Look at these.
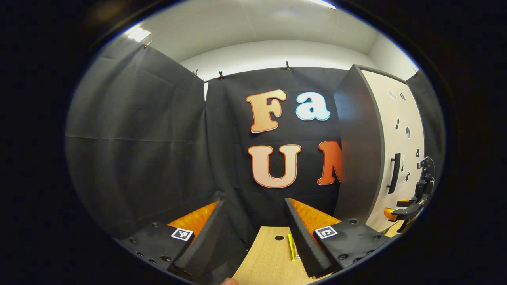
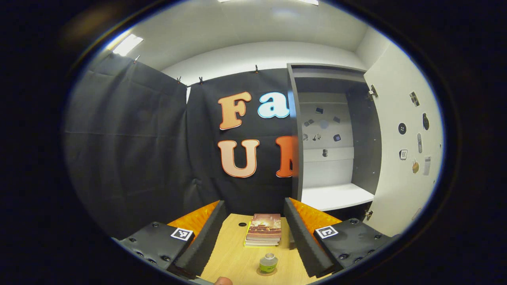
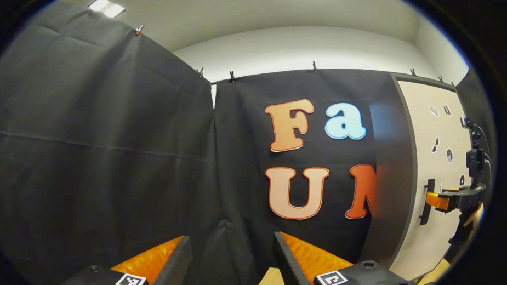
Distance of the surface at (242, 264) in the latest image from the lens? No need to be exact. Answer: 85 centimetres
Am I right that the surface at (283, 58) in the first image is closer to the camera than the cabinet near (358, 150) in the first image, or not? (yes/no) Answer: no
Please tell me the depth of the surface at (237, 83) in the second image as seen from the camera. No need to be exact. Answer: 99 centimetres
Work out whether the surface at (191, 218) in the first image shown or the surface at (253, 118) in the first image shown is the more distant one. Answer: the surface at (253, 118) in the first image shown
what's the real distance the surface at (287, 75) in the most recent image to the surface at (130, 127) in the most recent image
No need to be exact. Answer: 99 centimetres
